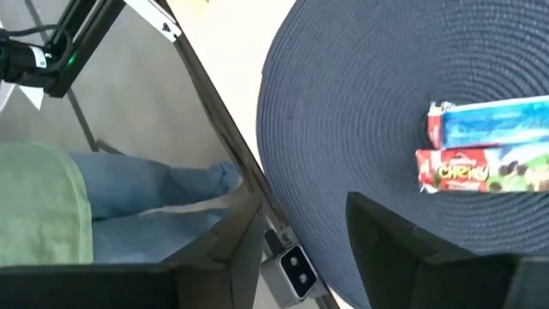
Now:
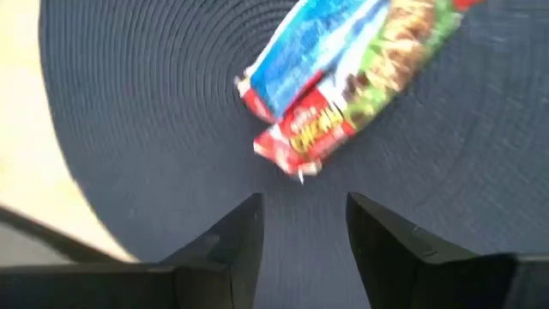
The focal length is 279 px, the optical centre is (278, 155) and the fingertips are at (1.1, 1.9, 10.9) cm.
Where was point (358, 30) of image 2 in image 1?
[544, 140]
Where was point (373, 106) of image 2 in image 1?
[512, 187]
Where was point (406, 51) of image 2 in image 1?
out of view
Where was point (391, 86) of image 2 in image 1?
[534, 186]
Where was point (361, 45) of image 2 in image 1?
[540, 150]
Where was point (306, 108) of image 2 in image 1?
[469, 158]
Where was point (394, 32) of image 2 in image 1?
out of view
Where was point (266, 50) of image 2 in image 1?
[476, 106]
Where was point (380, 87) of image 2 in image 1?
[527, 181]
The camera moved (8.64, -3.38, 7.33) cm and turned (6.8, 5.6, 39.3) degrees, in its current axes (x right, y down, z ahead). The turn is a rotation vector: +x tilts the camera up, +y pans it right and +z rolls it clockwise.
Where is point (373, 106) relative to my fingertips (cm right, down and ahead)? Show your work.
Same point in image 1: (512, 187)
Lens distortion: small
Corrected for the turn = (512, 187) rotated by (-6.8, -5.6, -39.3) degrees = (449, 79)
Parallax in x = 449 − 373 = 76 px
Pixels from centre = 449 − 278 = 171 px
Depth = (focal length × move right − pixels from centre × move ahead) ÷ parallax = (279 × 8.64 − 171 × 7.33) ÷ 76 = (2410.56 − 1253.43) ÷ 76 = 1157.13 ÷ 76 = 15.2 cm
Right of the camera = (x − centre x) × depth ÷ focal length = (373 − 278) × 15.2 ÷ 279 = 5.2 cm
Down from the camera = (y − centre y) × depth ÷ focal length = (106 − 155) × 15.2 ÷ 279 = -2.7 cm
From the fingertips = (right, down, depth) − fingertips = (5.2, -2.7, 15.2) − (1.1, 1.9, 10.9) = (4.1, -4.6, 4.3) cm
Is that point where the fingertips would close? no
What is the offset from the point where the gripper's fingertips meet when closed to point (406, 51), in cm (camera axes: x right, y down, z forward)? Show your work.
Same point in image 1: out of view, so can't triangulate
Depth ≈ 13.4 cm
Right of the camera = (x − centre x) × depth ÷ focal length = (406 − 278) × 13.4 ÷ 279 = 6.1 cm
Down from the camera = (y − centre y) × depth ÷ focal length = (51 − 155) × 13.4 ÷ 279 = -5.0 cm
From the fingertips = (right, down, depth) − fingertips = (6.1, -5.0, 13.4) − (1.1, 1.9, 10.9) = (5.0, -6.9, 2.5) cm
Is that point where the fingertips would close? no
